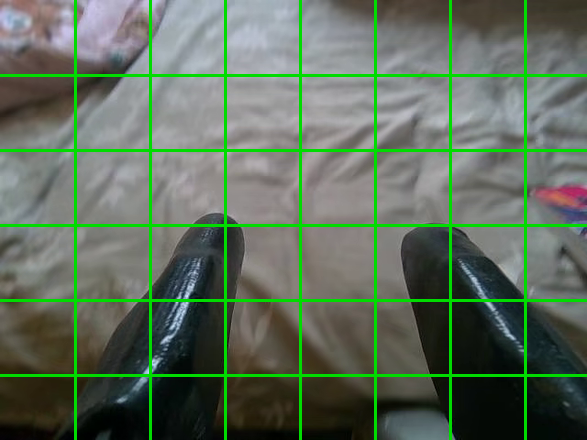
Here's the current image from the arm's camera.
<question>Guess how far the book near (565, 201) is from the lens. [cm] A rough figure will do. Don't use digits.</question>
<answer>Thirty-eight centimetres</answer>
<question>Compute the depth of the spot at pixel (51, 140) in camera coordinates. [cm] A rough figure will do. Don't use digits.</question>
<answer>Fifty centimetres</answer>
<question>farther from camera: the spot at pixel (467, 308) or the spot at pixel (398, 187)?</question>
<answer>The spot at pixel (398, 187)</answer>
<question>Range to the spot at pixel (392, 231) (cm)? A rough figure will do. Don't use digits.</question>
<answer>Thirty-eight centimetres</answer>
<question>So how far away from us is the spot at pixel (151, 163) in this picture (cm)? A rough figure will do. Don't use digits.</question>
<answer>Forty-six centimetres</answer>
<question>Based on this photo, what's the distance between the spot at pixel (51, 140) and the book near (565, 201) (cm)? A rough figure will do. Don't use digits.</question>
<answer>Sixty-three centimetres</answer>
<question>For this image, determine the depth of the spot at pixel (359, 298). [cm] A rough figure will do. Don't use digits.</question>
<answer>Thirty-four centimetres</answer>
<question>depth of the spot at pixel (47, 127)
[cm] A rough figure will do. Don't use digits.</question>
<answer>Fifty-one centimetres</answer>
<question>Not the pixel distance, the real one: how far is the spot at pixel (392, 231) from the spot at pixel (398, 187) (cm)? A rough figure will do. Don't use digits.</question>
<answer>Six centimetres</answer>
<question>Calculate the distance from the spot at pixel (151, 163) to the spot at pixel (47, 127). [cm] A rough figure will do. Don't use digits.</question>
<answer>Eighteen centimetres</answer>
